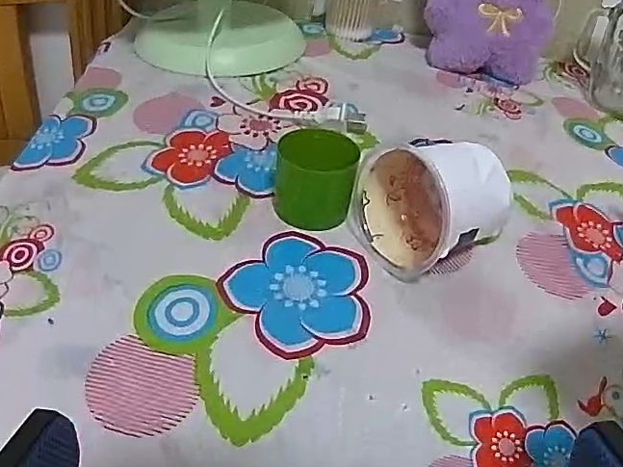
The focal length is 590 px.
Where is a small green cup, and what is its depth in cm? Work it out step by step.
Position in the image: (312, 176)
Opposite edges: (275, 175), (354, 183)
Span in the image = √((354 - 275)² + (183 - 175)²) = 79 px
Physical span ≈ 4.7 cm
Distance = focal length · physical span / span in the image = 590 · 4.7 / 79 = 35.1 cm
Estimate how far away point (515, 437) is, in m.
0.267
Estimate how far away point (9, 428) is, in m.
0.237
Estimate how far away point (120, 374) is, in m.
0.270
